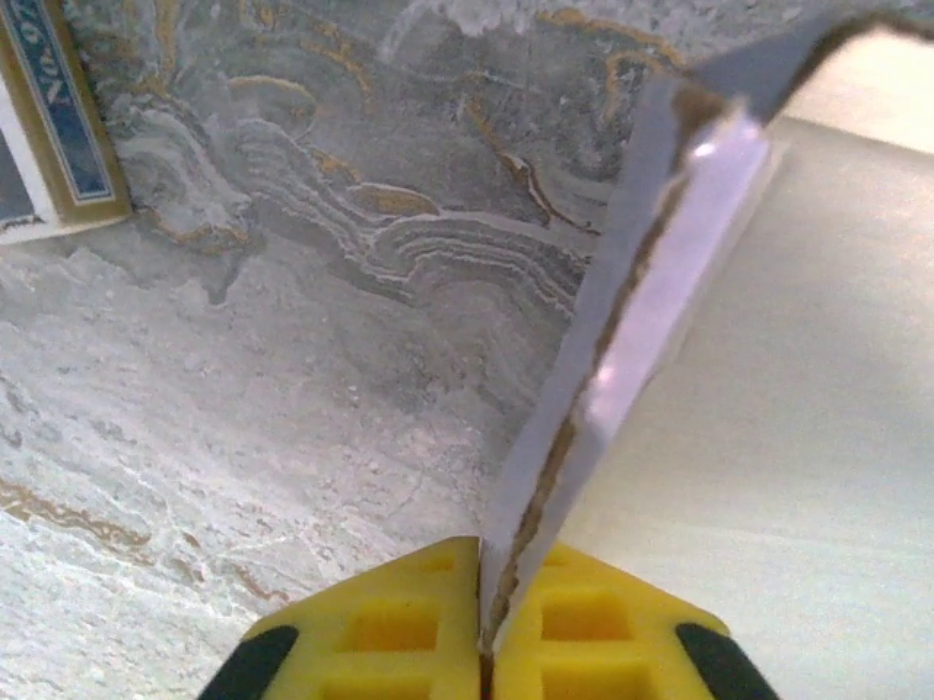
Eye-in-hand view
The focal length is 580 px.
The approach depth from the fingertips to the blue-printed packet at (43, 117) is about 1.2 inches.
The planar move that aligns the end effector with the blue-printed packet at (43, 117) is 2.9 inches left and 2.6 inches up.
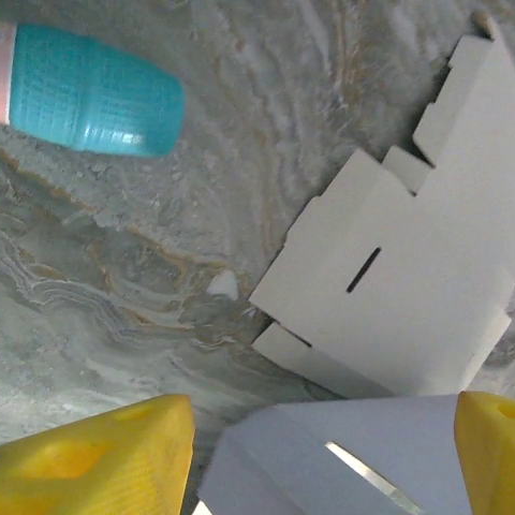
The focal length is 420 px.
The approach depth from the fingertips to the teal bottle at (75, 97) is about 3.8 inches.
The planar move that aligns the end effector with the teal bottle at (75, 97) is 3.6 inches left and 2.3 inches up.
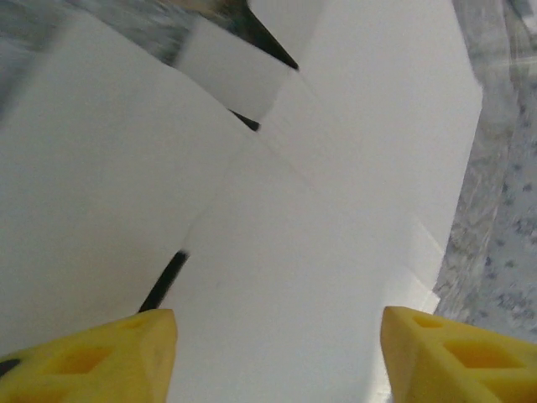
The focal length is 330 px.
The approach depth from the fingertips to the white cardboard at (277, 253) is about 2.8 inches.
